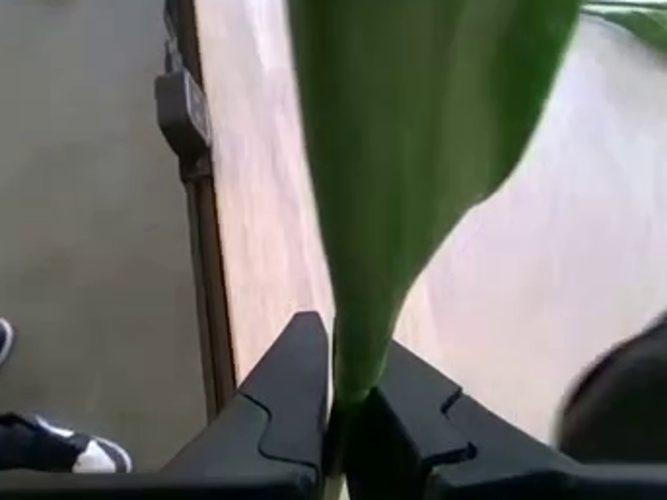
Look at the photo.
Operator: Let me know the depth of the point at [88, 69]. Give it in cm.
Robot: Approx. 155.3 centimeters.
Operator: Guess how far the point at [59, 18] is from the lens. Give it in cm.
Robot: Approx. 162.5 centimeters.
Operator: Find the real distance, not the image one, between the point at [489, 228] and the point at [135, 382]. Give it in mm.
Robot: Approx. 1005 millimeters.
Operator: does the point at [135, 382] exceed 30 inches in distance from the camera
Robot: Yes.
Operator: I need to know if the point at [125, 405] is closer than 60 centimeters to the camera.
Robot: No.
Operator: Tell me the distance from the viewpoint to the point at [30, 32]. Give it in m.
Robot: Approx. 1.619 meters.
